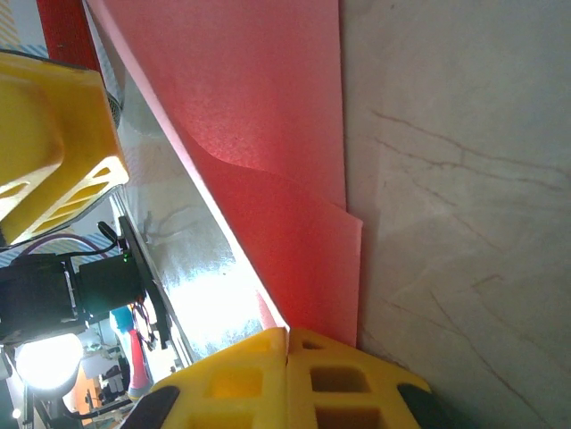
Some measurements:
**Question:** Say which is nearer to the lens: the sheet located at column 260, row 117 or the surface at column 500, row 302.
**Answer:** surface at column 500, row 302

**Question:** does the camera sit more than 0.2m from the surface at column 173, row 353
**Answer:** Yes

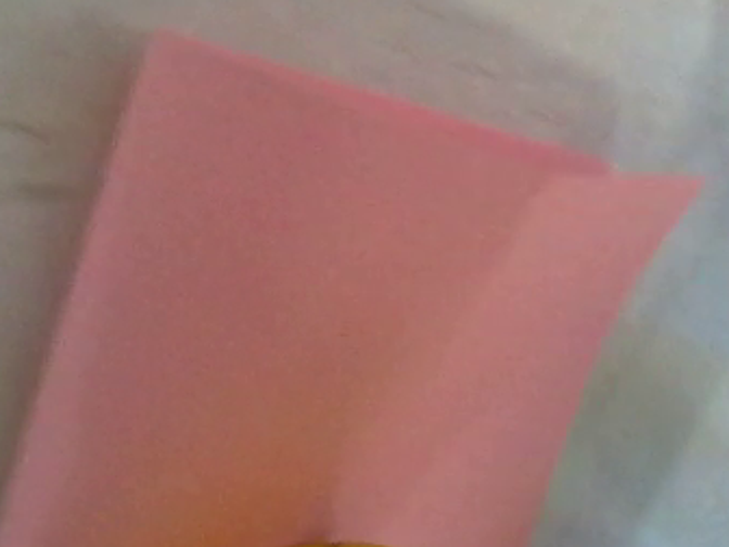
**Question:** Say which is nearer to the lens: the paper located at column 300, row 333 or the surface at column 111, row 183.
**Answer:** surface at column 111, row 183

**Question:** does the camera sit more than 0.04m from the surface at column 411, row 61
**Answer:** Yes

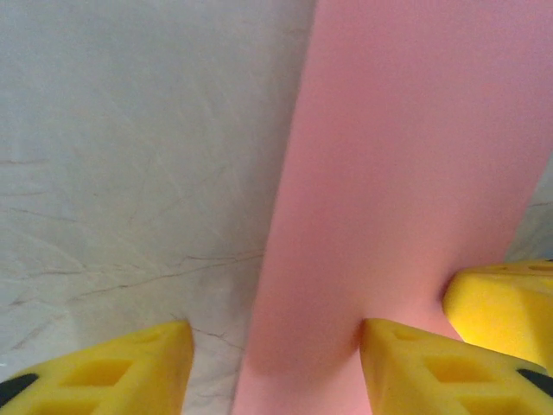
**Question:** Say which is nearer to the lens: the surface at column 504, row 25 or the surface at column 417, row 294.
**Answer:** surface at column 504, row 25

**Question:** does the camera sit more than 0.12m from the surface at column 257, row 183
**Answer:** No

